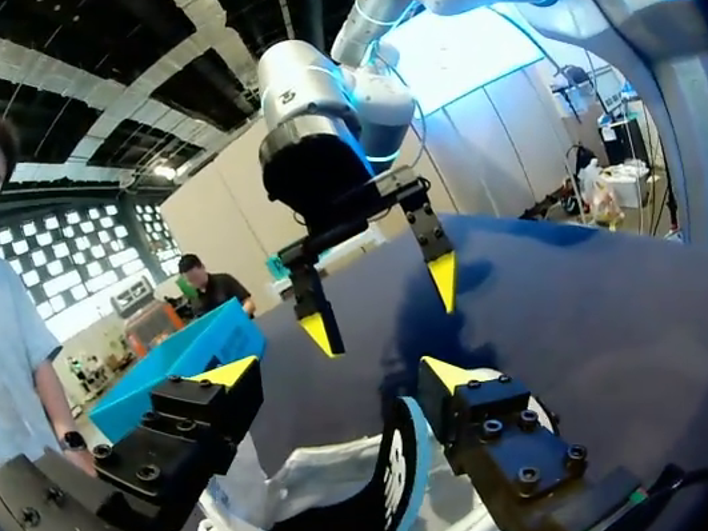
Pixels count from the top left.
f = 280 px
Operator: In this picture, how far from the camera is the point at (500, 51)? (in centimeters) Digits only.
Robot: 119.5
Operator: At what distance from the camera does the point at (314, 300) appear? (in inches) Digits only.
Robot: 8.5
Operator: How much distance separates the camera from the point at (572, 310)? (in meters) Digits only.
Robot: 0.237
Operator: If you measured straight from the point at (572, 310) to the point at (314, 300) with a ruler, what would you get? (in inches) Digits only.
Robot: 10.7
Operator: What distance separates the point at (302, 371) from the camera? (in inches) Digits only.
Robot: 17.9
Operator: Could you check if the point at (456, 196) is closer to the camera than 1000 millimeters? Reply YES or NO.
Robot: NO
